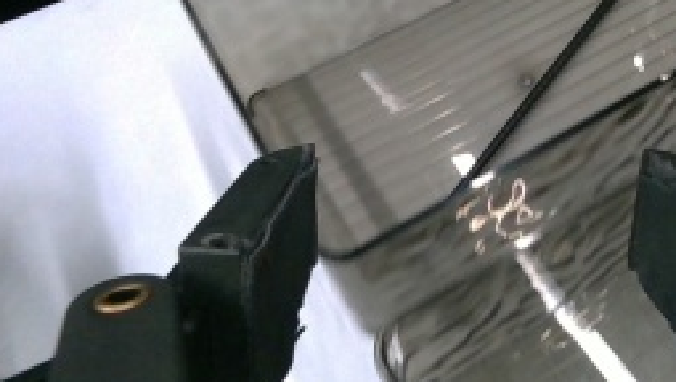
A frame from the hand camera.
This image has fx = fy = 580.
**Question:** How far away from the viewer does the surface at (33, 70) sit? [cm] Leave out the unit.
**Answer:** 36.3

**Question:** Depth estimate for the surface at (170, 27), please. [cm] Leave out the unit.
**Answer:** 36.1

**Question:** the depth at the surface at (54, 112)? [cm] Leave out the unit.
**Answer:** 34.0

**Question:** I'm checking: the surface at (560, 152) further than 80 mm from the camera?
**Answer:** yes

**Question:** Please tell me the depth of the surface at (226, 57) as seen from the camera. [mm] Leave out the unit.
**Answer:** 286

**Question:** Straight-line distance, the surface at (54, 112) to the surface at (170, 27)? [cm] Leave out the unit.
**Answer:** 8.1

